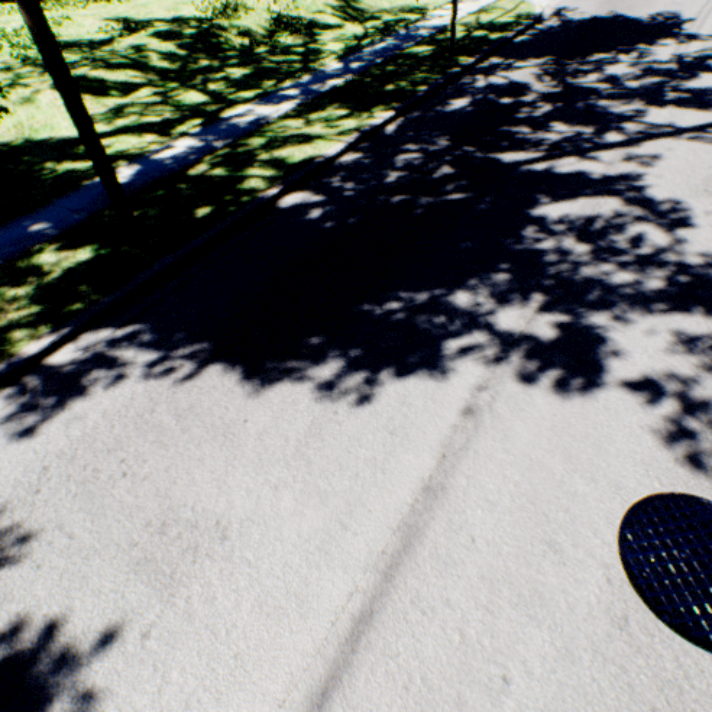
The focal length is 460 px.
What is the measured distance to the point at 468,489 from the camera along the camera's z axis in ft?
12.6

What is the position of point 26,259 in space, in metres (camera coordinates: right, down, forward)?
(-4.65, -1.35, 6.46)

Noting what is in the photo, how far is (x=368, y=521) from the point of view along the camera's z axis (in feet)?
12.1

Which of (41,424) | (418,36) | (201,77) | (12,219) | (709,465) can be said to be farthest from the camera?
(418,36)

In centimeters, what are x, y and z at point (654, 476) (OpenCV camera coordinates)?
(244, 99, 382)

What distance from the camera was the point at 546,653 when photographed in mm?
3020

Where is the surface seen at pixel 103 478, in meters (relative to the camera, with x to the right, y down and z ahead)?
(-2.27, 1.10, 4.10)

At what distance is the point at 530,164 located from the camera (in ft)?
25.4

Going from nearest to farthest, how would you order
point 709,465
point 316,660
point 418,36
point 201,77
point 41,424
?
point 316,660, point 709,465, point 41,424, point 201,77, point 418,36

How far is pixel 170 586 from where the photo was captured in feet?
11.2

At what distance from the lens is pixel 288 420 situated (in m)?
4.42

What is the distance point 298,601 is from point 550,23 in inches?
653

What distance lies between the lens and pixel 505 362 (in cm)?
476

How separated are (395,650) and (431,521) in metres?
0.94

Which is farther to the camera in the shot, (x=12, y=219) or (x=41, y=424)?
(x=12, y=219)

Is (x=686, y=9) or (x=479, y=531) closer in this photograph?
(x=479, y=531)

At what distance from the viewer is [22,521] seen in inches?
152

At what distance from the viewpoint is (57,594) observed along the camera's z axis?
343 centimetres

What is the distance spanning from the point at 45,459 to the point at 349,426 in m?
2.87

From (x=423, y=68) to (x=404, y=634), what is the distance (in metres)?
12.0

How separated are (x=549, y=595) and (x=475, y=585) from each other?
1.65 ft

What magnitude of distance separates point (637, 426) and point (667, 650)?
5.89 feet

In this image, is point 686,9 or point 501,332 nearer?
point 501,332
